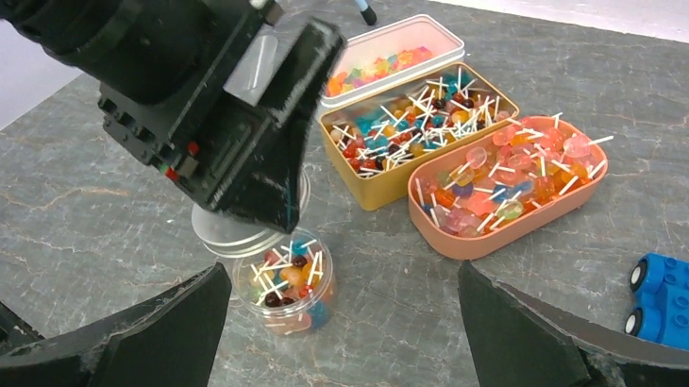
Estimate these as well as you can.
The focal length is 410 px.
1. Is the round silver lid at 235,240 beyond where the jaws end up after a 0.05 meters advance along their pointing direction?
yes
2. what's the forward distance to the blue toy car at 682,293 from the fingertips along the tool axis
0.074 meters
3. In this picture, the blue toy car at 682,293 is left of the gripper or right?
right
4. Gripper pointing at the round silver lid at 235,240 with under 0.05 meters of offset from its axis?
no
